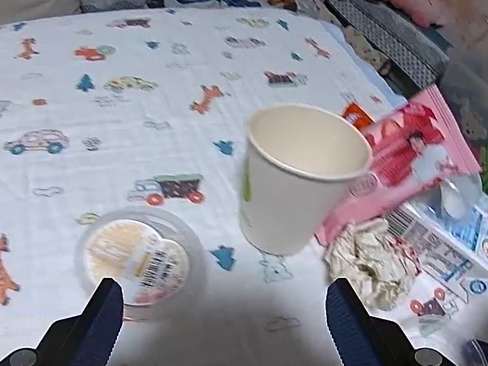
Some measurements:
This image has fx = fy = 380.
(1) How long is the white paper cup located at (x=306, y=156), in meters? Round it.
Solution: 0.10m
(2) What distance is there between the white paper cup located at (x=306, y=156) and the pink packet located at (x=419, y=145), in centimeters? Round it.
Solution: 8cm
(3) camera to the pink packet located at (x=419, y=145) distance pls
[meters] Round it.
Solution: 0.23m
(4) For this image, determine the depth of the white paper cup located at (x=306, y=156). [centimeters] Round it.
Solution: 24cm
